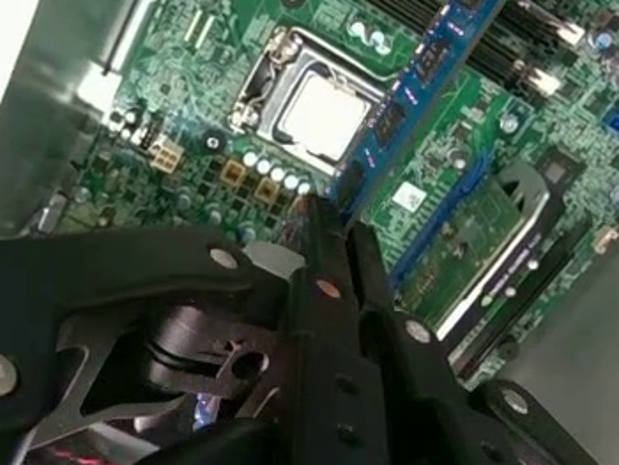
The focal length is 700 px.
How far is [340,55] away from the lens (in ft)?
1.031

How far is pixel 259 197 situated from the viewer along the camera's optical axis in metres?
0.337

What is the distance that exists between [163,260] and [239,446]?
34mm

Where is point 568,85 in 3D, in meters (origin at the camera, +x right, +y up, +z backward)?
(0.115, 0.065, -0.323)

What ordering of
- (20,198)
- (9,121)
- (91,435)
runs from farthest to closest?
(20,198) → (91,435) → (9,121)

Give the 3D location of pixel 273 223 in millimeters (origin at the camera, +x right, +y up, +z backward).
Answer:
(-18, 4, -351)

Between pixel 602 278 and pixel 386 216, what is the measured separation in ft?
0.364

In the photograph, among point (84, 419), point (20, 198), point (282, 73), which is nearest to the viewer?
point (84, 419)

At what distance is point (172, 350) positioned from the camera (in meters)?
0.111

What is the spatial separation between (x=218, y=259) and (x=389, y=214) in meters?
0.238

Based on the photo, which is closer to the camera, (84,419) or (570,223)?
(84,419)

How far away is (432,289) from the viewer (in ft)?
1.022

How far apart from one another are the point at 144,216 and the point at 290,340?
255mm

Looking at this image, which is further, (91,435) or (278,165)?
(278,165)

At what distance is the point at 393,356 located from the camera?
4.80 inches

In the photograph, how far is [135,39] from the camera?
31.6 cm

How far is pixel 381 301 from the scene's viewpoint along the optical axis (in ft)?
0.457

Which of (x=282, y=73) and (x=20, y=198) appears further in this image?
(x=282, y=73)

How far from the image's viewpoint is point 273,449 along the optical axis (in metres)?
0.085

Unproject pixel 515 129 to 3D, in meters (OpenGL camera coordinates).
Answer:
(0.095, 0.047, -0.332)

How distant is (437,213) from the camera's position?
1.124ft

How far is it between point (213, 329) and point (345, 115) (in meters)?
0.220

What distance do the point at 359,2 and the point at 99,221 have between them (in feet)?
0.526
